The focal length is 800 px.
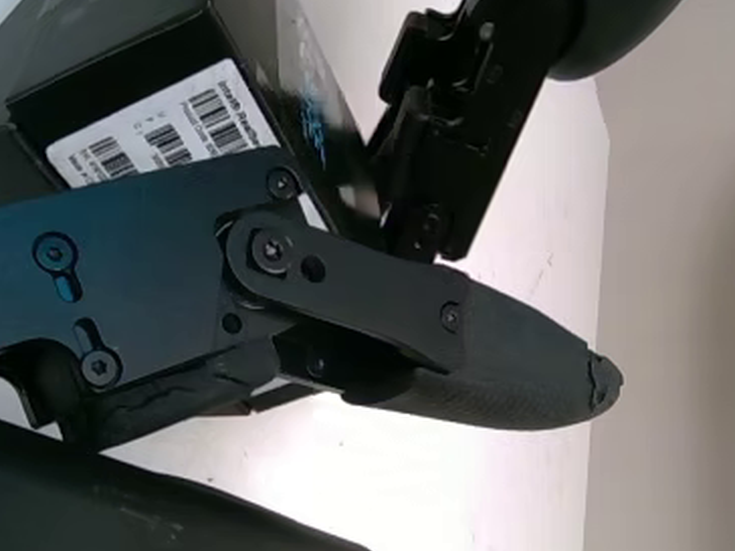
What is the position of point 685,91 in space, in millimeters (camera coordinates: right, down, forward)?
(395, -227, 1031)

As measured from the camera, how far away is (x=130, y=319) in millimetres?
78

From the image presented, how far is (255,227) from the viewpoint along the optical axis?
0.287 feet

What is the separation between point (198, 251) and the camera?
8.4cm

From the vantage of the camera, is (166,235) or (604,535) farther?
(604,535)

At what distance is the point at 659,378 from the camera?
838mm

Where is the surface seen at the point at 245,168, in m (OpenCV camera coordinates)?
(-0.014, -0.012, 0.091)

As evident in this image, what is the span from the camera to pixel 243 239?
0.09 m

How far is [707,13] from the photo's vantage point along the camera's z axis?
1085mm

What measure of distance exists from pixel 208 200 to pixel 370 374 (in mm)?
33

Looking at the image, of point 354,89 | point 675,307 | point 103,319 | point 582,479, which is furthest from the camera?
point 675,307

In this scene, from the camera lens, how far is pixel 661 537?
2.448 ft

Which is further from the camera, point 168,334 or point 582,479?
point 582,479

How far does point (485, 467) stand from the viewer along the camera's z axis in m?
0.44

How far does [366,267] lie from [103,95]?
0.06 meters

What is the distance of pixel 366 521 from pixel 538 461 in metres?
0.25

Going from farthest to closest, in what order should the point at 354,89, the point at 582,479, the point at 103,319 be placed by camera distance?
1. the point at 582,479
2. the point at 354,89
3. the point at 103,319

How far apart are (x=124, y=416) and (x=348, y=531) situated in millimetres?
233

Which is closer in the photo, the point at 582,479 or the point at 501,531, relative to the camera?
the point at 501,531

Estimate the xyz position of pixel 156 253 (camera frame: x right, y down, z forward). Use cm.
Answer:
(-2.2, -0.2, 8.1)

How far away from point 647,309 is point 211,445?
0.74 meters

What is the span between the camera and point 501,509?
0.45m

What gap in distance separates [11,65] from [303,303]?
99 mm
